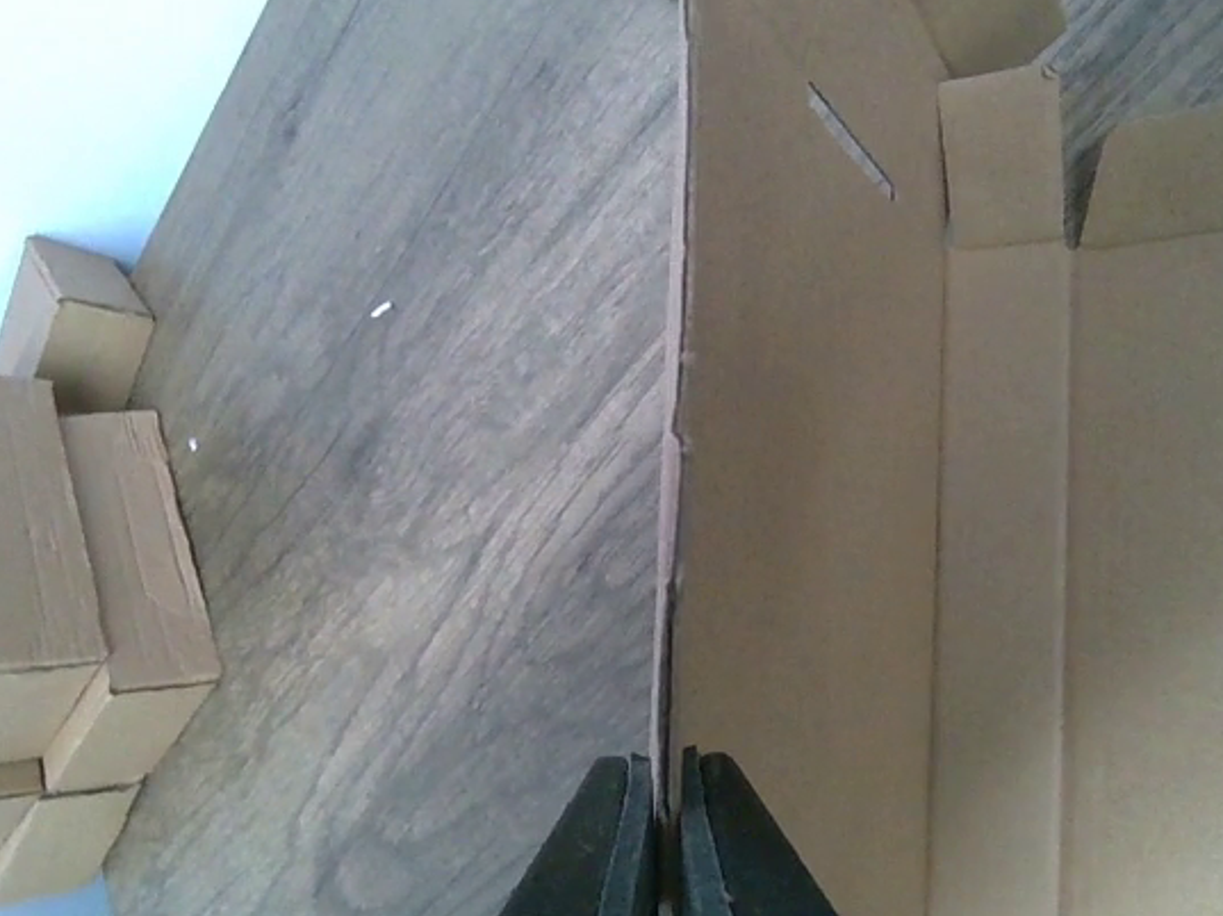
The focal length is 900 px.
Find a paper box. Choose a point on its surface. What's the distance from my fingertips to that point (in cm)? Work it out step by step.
Where the fingertips would meet: pixel (666, 807), depth ~ 9.5 cm
Paper box: pixel (158, 677), depth ~ 42.9 cm
Forward = object depth - fingertip depth = 42.9 - 9.5 = 33.4 cm
Right of the fingertips ~ -24.4 cm
Down from the fingertips ~ 6.0 cm
Straight-line distance = sqrt(forward**2 + right**2 + down**2) = sqrt(33.4**2 + (-24.4)**2 + 6.0**2) = 41.8 cm
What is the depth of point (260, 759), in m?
0.421
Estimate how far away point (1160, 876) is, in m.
0.186
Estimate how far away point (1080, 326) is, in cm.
20.4
